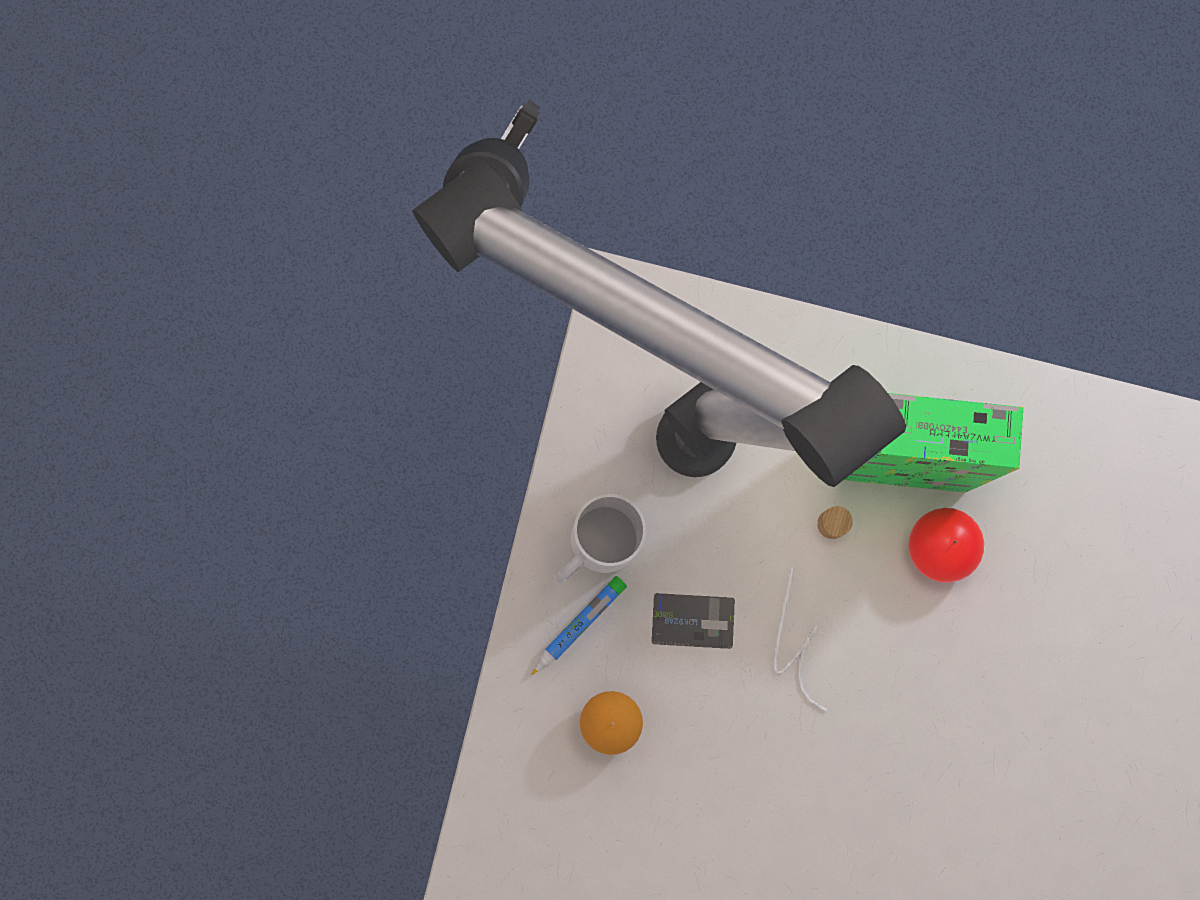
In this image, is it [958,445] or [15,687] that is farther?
[15,687]

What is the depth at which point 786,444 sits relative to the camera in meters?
1.50

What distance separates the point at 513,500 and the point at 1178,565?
116.1 cm

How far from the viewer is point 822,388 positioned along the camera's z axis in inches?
54.90

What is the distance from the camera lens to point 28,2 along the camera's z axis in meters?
2.95

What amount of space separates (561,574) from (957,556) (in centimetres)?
40.9

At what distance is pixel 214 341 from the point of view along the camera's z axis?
2889 millimetres

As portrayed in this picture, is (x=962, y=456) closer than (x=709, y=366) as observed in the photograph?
No

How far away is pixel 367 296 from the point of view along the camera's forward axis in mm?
2910

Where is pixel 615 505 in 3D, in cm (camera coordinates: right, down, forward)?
(1.6, 5.8, 194.3)

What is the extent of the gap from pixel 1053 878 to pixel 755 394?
81.3 centimetres

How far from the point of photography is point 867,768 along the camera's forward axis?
76.94 inches

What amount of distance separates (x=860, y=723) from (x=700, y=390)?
420mm

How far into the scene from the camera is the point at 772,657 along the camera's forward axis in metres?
1.97

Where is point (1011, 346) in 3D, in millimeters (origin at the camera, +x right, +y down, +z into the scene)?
(651, -164, 2947)

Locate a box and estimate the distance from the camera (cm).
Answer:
[948,445], 178.4 cm

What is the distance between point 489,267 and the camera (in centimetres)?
292.5

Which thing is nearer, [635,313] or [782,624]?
[635,313]
